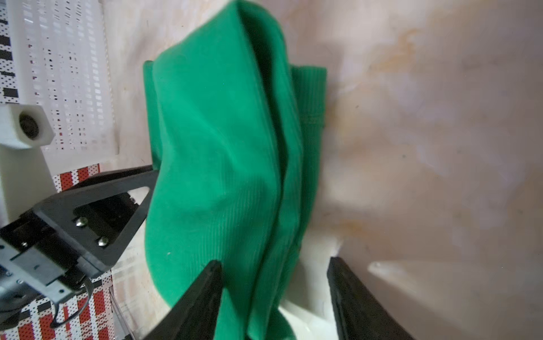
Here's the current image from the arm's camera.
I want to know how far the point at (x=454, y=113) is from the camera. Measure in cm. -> Approximately 6.5 cm.
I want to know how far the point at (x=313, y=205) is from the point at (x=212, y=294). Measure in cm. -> It's about 6.2 cm.
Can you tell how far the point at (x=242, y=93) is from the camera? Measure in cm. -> It's 8.1 cm away.
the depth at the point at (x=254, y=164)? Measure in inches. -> Around 3.5 in.
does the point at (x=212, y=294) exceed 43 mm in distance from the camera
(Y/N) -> Y
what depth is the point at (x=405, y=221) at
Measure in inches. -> I'd estimate 3.1 in.
